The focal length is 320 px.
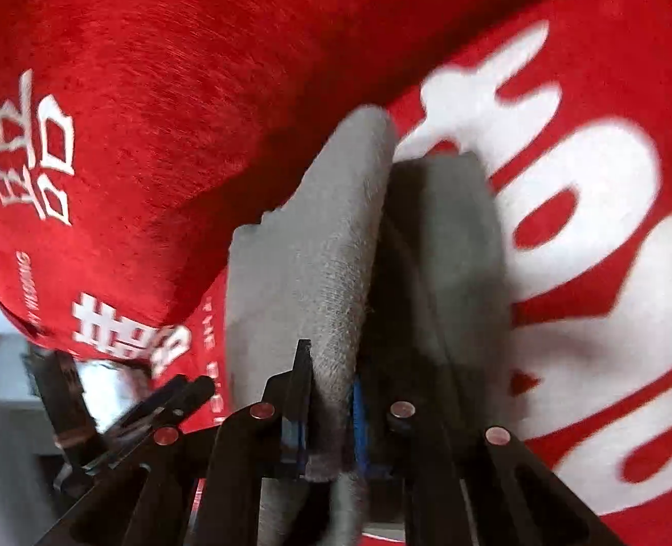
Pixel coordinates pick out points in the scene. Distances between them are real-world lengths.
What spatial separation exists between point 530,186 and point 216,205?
10.72 inches

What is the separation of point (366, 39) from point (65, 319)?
2.509 feet

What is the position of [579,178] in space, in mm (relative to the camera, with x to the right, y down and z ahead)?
(126, -48, 122)

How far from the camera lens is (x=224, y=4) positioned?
129mm

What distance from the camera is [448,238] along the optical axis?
158 mm

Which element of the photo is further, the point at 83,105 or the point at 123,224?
the point at 123,224

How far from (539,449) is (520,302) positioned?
0.265 ft

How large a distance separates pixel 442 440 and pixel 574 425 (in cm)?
10.9

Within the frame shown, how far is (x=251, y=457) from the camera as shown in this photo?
6.2 centimetres

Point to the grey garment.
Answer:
(332,249)

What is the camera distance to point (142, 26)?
125 mm

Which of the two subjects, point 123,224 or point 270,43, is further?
point 123,224

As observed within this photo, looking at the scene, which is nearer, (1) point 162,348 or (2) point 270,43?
(2) point 270,43

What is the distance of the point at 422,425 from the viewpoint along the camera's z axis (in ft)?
0.236

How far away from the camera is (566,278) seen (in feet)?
0.414

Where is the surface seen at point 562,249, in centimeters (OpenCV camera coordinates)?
(11.3, -1.1, 12.9)

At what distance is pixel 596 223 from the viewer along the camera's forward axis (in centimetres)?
11.5

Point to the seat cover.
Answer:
[619, 239]

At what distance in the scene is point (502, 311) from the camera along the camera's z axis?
0.140m
